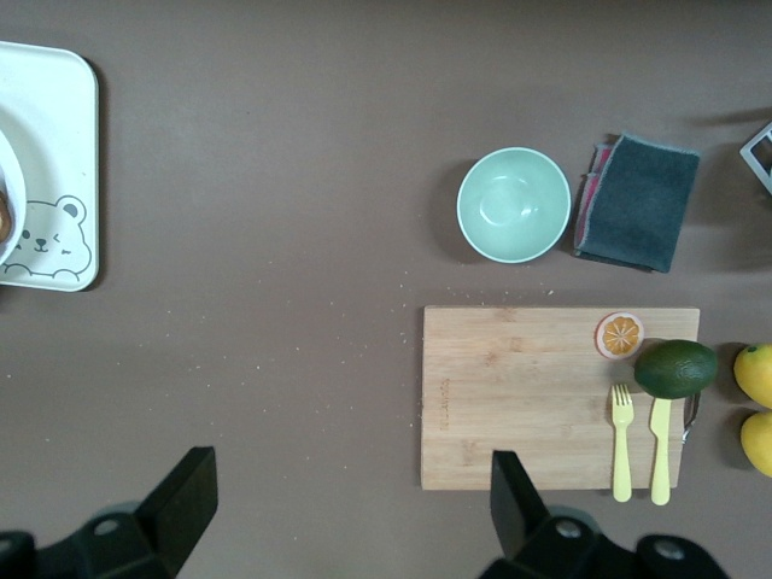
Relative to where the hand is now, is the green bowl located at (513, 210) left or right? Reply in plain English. For alignment with the green bowl located at (513, 210), the direction of travel is right.
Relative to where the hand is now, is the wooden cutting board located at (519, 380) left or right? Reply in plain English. For alignment with the wooden cutting board located at (519, 380), the direction of travel is right.
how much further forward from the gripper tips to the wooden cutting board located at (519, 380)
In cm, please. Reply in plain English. The along-axis distance from the fingertips to the wooden cutting board located at (519, 380) works out to 38.8 cm.
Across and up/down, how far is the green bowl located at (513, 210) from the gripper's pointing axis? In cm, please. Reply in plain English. To center the green bowl located at (513, 210) on the tool axis, the gripper moves 15.4 cm to the right and 10.8 cm up.
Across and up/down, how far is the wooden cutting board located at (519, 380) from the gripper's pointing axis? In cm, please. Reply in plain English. To line the gripper up with the wooden cutting board located at (519, 380) in its own frame, it should move 17.1 cm to the right and 9.3 cm down.
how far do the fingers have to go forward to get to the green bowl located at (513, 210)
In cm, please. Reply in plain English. Measured along the approach axis, the fingertips are short of the green bowl located at (513, 210) by 37.5 cm.
